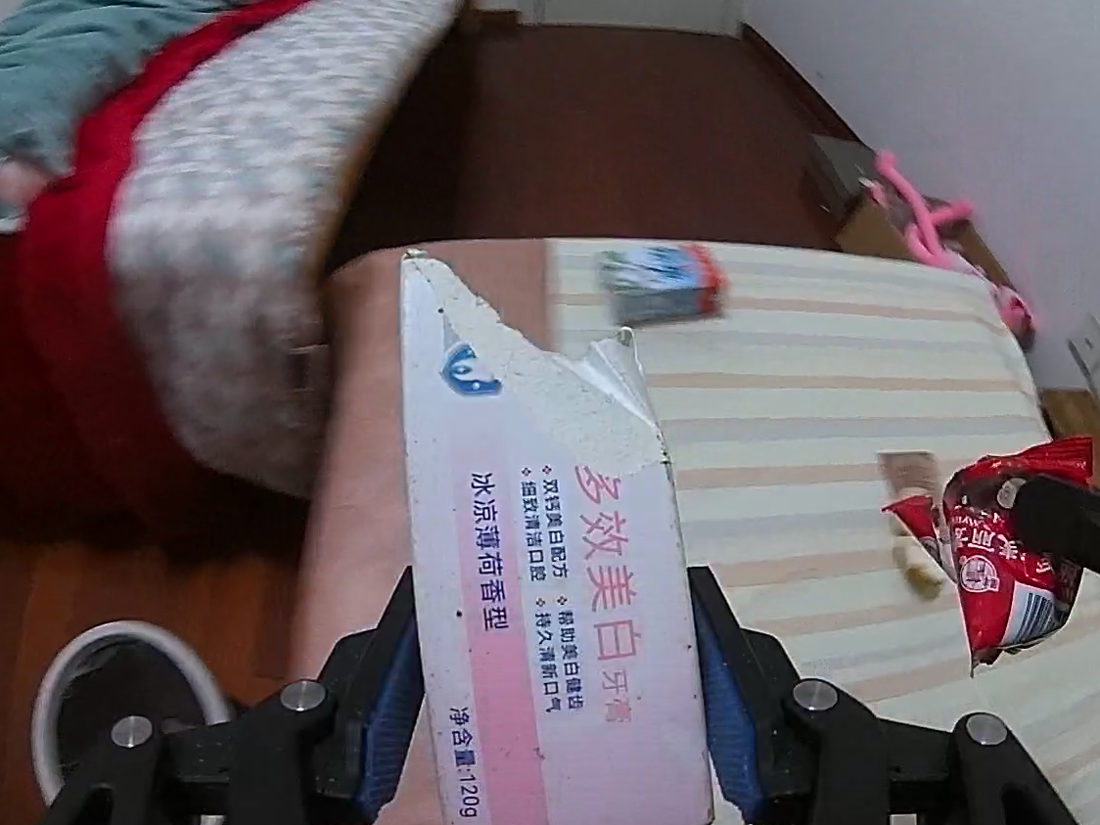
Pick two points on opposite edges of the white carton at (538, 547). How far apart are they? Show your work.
True size ≈ 4.7 cm
Edge pixels: (413, 562), (679, 532)
Size in pixels = sqrt((679 - 413)^2 + (562 - 532)^2) = 268 px
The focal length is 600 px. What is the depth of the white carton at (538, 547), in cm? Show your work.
Depth = focal length * true size / size in pixels = 600 * 4.7 / 268 = 10.5 cm
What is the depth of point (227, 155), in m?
0.53
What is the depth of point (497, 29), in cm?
208.1
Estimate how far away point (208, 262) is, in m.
0.48
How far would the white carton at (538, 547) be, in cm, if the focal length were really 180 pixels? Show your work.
Depth = focal length * true size / size in pixels = 180 * 4.7 / 268 = 3.2 cm
